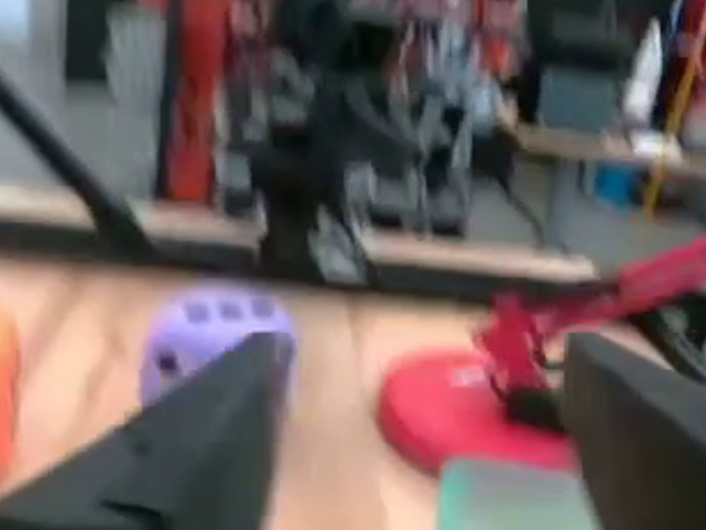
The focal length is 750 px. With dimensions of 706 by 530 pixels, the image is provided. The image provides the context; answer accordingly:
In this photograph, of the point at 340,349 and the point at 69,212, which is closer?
the point at 340,349

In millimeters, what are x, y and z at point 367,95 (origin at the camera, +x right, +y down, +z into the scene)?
(10, -120, 521)

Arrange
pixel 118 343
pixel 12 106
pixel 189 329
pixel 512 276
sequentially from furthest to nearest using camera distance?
pixel 512 276 → pixel 12 106 → pixel 118 343 → pixel 189 329

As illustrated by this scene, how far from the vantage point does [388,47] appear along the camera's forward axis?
1.776 feet

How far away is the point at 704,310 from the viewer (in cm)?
78.0

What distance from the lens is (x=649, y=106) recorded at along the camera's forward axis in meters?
2.619

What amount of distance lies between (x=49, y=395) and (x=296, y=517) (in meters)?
0.194

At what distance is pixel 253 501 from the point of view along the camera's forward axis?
89mm

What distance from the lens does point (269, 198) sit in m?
0.699

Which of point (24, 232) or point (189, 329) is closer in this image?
point (189, 329)

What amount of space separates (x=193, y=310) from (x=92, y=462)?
1.344 ft

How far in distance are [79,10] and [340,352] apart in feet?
12.205

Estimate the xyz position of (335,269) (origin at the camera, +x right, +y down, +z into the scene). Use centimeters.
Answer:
(-1.7, 0.4, 73.1)

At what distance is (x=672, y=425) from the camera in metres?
0.076

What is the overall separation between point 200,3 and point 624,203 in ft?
7.242

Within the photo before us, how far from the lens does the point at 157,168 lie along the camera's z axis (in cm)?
267.1

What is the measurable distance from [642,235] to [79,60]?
299.8 centimetres

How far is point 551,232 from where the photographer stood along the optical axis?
8.634 feet

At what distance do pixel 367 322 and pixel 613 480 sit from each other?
0.591 metres

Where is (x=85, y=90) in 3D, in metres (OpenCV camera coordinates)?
(-1.452, -0.948, 3.996)

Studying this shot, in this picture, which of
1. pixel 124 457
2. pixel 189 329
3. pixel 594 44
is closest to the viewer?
pixel 124 457

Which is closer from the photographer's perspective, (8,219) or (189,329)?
(189,329)

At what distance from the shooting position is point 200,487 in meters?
0.069
